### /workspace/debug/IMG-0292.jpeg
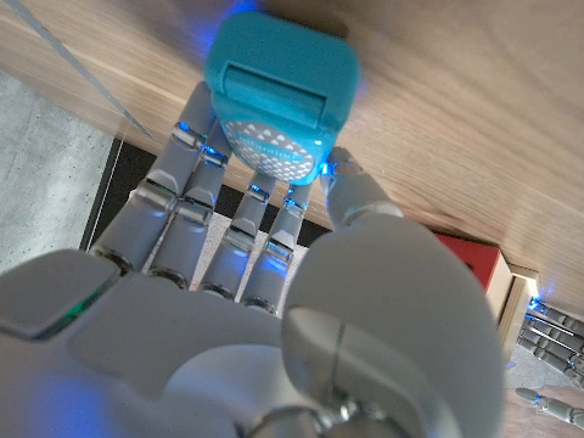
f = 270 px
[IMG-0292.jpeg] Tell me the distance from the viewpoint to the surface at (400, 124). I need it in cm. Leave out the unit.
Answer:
13.6
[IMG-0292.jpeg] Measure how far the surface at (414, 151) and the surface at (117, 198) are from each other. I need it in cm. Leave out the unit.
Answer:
72.5
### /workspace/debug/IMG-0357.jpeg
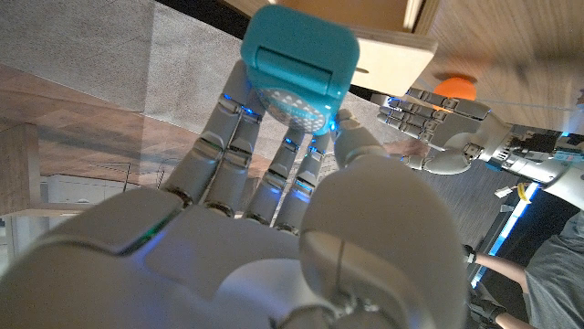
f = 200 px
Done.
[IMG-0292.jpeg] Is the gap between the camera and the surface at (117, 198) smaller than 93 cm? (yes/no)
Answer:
yes
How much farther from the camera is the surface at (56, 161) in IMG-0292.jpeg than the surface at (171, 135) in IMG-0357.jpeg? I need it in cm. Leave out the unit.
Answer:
9.7
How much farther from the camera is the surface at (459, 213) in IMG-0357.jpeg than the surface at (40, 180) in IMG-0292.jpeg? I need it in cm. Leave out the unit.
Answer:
119.4
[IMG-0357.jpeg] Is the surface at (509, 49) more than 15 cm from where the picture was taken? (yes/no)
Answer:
yes
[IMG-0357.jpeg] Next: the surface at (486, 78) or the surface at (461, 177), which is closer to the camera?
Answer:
surface at (486, 78)
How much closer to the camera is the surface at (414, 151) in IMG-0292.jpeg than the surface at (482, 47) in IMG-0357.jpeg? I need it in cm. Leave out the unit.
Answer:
15.1
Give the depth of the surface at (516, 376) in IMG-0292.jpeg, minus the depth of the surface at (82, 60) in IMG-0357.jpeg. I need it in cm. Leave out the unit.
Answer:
50.2
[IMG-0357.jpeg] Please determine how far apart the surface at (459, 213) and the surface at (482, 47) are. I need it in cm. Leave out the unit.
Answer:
191.0
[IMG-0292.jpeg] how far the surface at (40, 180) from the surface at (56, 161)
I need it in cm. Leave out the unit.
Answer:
5.5
